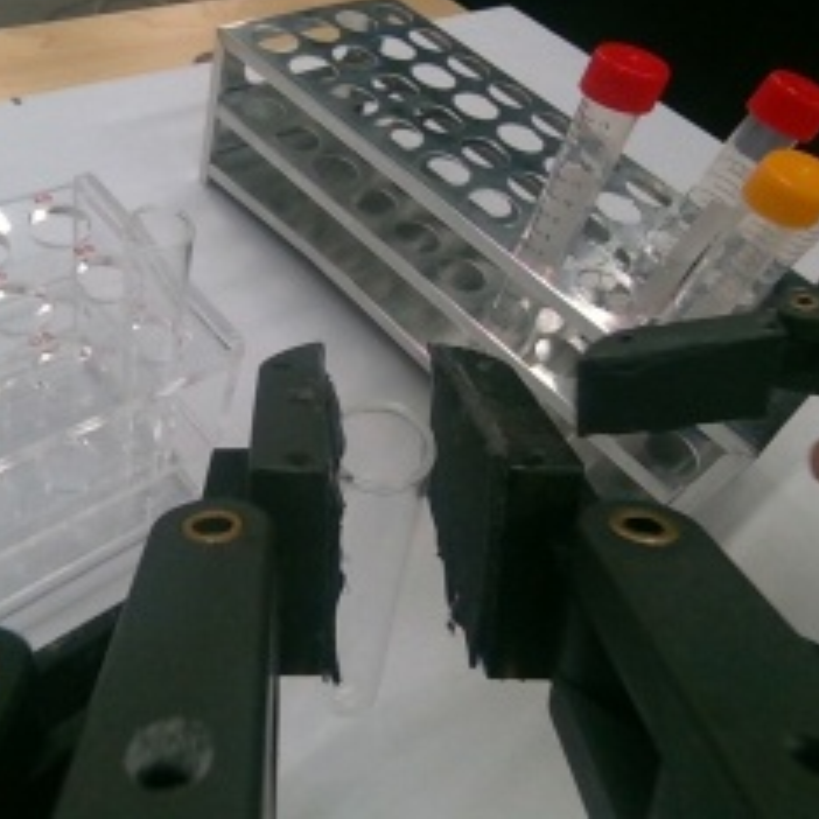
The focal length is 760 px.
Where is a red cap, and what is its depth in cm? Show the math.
Location: (628, 75)
Edge pixels: (588, 63), (660, 92)
Apparent size = √((660 − 588)² + (92 − 63)²) = 78 px
True size ≈ 2.0 cm
Depth = focal length × true size / apparent size = 760 × 2.0 / 78 = 19.5 cm
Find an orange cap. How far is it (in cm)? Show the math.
Location: (792, 187)
Edge pixels: (768, 216), (817, 157)
Apparent size = √((817 − 768)² + (216 − 157)²) = 77 px
True size ≈ 2.0 cm
Depth = focal length × true size / apparent size = 760 × 2.0 / 77 = 19.7 cm
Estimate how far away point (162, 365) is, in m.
0.19
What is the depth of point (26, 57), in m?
0.43
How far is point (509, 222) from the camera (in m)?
0.25
